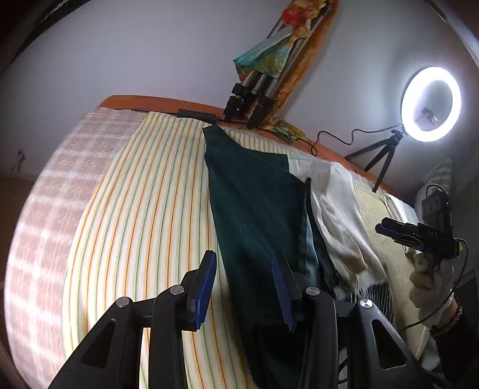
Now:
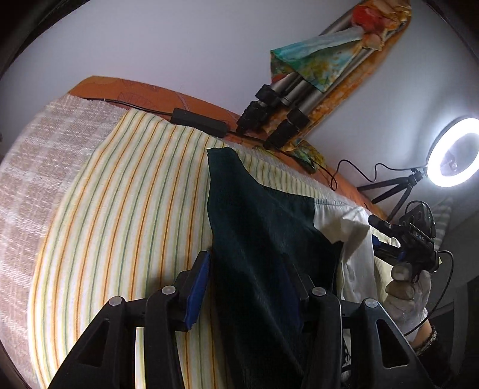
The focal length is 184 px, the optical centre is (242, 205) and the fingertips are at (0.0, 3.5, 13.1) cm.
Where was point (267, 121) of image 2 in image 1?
[248, 110]
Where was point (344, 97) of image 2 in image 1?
[299, 79]
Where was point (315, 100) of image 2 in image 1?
[274, 86]
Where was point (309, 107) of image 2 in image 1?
[271, 92]
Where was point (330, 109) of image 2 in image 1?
[290, 91]
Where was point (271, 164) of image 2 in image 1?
[251, 136]
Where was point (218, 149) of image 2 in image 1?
[209, 126]
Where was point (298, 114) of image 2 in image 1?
[265, 98]
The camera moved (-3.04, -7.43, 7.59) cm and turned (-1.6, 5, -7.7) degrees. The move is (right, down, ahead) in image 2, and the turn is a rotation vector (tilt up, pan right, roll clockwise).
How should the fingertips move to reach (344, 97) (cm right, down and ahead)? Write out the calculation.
In image 1: (299, 79)
Lens distortion: too large to triangulate
Estimated depth ≈ 19.4 cm
Right of the camera ≈ 14.2 cm
Down from the camera ≈ -14.9 cm
Offset = (right, down, depth) − fingertips = (14.2, -14.9, 19.4) − (0.0, 3.5, 13.1) = (14.2, -18.4, 6.3) cm
If I closed now, would that point be between the fingertips? no
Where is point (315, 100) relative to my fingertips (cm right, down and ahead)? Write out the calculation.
In image 1: (274, 86)
Lens distortion: significant, but it mostly cancels in the depth
Without the rotation = (274, 86) rotated by (1.6, -5, 7.7) degrees = (274, 85)
Disparity in x = 274 − 315 = -41 px
Pixels from centre = 274 − 242 = 32 px
Depth = (focal length × move right − pixels from centre × move ahead) / disparity = (184 × (-3.04) − 32 × 7.59) / (-41) = (-559.36 − 242.88) / (-41) = -802.24 / (-41) = 19.6 cm
Right of the camera ≈ 9.4 cm
Down from the camera ≈ -13.5 cm
Offset = (right, down, depth) − fingertips = (9.4, -13.5, 19.6) − (0.0, 3.5, 13.1) = (9.4, -17.0, 6.5) cm
If I closed now, would that point be between the fingertips? no
